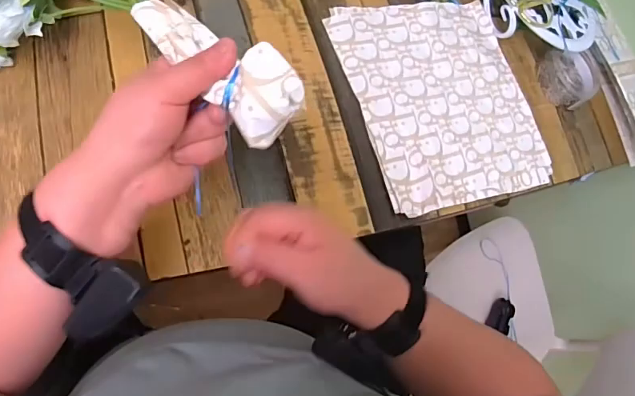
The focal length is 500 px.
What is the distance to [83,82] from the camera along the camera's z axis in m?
0.488

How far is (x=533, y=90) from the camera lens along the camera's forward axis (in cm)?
68.9

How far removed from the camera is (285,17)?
1.925ft

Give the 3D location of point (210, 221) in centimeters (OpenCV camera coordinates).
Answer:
(-10.8, 2.4, 49.1)

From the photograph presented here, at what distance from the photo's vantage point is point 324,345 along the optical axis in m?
0.407

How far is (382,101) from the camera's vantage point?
0.588 metres

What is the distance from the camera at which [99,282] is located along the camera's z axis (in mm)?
302

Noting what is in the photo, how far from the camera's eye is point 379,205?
0.556m

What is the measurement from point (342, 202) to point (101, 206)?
29.2 centimetres

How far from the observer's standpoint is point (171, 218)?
480mm

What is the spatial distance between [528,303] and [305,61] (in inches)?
26.64

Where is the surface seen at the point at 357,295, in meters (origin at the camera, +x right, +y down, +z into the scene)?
(0.033, 0.076, 0.381)

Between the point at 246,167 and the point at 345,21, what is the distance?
240mm

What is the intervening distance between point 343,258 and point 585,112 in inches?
22.26

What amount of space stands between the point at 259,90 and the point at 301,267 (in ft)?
0.453

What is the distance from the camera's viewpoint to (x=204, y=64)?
31.2 centimetres

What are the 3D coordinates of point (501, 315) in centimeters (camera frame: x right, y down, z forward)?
(37.1, 22.7, 91.0)
